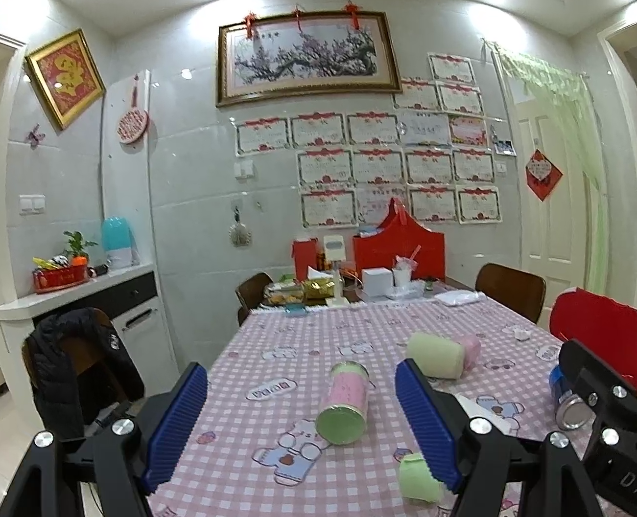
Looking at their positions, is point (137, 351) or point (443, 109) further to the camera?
point (443, 109)

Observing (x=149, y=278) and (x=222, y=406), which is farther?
(x=149, y=278)

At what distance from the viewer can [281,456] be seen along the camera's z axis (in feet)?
1.068

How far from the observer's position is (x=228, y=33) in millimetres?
1314

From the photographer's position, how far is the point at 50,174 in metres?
0.970

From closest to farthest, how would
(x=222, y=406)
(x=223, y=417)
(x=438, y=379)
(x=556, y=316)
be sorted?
(x=223, y=417) < (x=222, y=406) < (x=438, y=379) < (x=556, y=316)

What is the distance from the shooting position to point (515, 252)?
1455mm

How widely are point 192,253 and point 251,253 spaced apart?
0.324 meters

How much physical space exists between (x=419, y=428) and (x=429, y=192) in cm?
149.4

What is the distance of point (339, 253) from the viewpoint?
967mm

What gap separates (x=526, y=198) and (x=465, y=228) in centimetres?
47.6

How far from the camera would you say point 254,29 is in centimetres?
131.1

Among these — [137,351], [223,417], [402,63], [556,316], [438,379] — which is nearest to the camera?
[223,417]

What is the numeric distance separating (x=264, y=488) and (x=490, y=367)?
459mm

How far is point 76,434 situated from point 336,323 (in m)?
0.846

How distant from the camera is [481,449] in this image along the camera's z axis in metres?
0.061

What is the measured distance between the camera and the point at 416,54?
1.328 m

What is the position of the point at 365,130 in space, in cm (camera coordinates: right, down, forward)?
(23.6, -63.7, 139.9)

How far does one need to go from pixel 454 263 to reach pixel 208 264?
127.7 centimetres

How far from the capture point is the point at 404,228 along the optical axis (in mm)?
1246

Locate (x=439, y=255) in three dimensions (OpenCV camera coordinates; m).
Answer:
(0.536, -0.023, 1.262)

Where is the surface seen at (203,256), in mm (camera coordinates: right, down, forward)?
(-590, -19, 1487)

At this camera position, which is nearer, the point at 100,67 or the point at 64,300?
the point at 64,300
